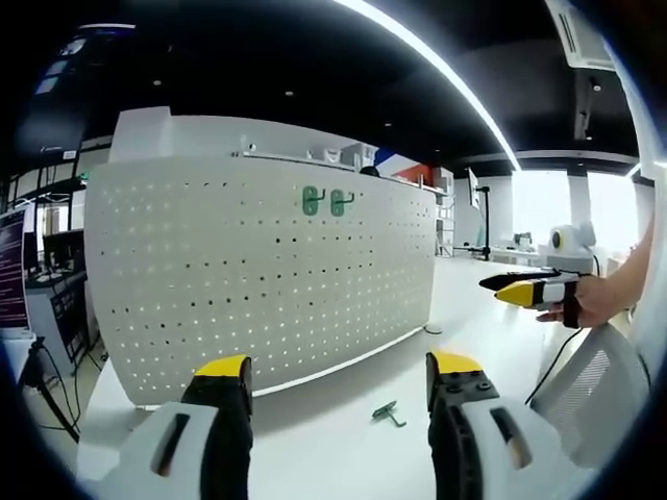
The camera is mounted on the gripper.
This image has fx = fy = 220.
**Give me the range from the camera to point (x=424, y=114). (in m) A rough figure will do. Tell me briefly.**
From where the picture was taken, point (x=424, y=114) is about 2.62 m away.

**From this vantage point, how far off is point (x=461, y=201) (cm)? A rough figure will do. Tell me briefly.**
Looking through the camera, point (x=461, y=201) is about 468 cm away.

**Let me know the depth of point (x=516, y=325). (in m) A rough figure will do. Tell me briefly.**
From the lens, point (x=516, y=325) is about 0.48 m away.

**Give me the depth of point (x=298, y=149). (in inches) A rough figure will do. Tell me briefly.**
From the lens, point (x=298, y=149) is about 110 in away.

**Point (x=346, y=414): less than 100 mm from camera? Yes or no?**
no

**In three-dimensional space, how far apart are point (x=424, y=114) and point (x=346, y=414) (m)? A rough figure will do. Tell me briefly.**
Point (x=424, y=114) and point (x=346, y=414) sit about 3.57 m from each other.

